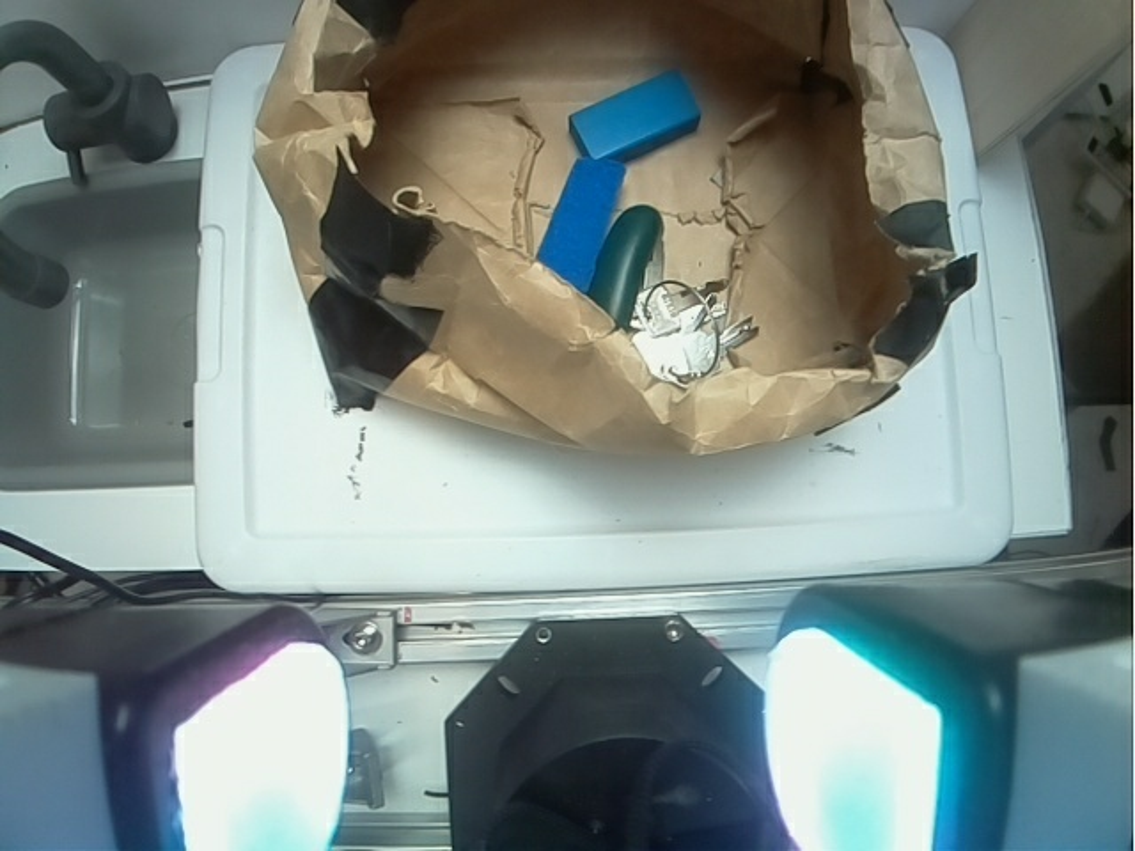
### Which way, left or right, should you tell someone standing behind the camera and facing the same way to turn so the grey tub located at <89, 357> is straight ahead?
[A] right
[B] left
[B]

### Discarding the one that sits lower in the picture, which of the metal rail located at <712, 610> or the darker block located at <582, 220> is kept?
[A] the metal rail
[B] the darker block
[B]

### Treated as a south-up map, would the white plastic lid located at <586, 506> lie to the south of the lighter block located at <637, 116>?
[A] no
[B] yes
[A]

